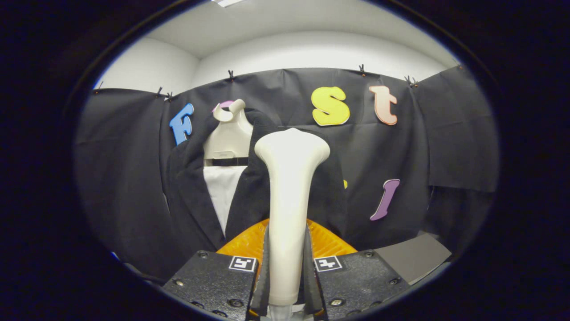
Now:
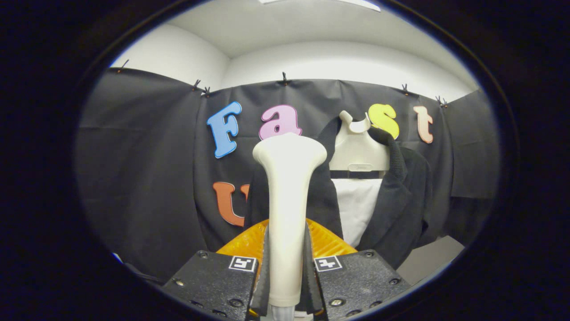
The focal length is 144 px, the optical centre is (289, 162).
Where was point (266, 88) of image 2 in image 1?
[215, 87]
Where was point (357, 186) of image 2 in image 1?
[221, 173]
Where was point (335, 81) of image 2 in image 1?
[278, 70]
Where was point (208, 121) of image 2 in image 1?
[170, 123]
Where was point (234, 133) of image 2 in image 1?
[189, 132]
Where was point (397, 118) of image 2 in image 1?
[348, 100]
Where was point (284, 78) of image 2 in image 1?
[230, 76]
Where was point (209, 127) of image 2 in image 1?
[171, 129]
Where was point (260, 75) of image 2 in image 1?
[216, 74]
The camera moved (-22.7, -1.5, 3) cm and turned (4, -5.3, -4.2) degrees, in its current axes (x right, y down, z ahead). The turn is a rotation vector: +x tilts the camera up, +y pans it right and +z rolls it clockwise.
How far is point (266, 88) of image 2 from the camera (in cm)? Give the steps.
In image 1: (215, 87)
Lens distortion: too large to triangulate
Estimated depth ~ 75.6 cm
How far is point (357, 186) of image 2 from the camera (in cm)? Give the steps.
In image 1: (221, 173)
Lens distortion: too large to triangulate
Estimated depth ~ 22.2 cm
